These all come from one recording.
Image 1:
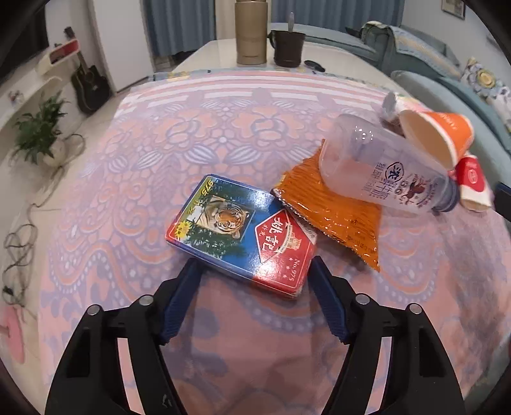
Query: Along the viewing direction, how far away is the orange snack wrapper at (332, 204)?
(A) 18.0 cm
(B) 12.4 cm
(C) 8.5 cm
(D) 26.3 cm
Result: B
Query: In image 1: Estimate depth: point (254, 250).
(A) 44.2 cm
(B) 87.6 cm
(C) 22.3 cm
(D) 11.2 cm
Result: D
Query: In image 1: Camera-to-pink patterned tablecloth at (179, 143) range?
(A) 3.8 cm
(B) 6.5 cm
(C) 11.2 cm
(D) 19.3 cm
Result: D
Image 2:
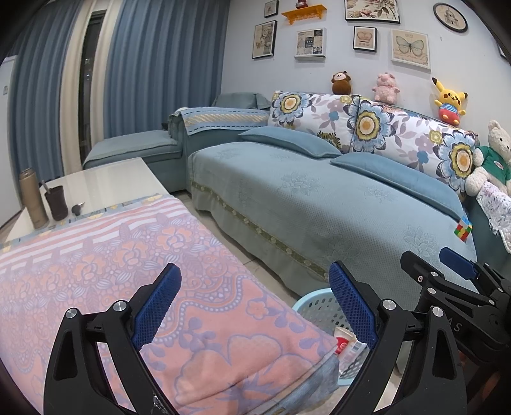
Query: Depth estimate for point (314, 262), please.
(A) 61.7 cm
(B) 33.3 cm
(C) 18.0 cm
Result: A
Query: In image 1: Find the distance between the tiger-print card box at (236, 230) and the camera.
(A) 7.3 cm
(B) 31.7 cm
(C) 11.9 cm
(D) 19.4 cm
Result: C
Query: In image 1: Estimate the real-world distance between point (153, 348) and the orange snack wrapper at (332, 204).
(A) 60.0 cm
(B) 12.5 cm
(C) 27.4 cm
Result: B
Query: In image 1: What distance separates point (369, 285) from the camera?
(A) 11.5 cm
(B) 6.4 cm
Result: A
